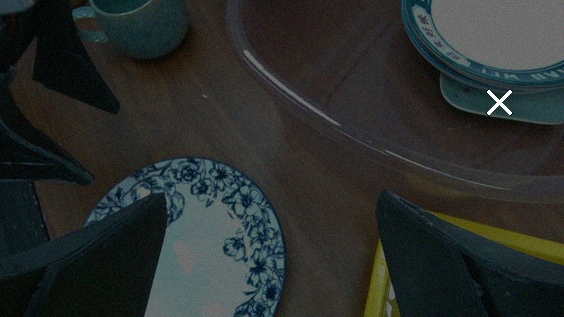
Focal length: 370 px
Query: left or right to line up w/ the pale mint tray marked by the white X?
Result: Right.
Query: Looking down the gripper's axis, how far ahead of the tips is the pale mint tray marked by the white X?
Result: Approximately 7.2 inches.
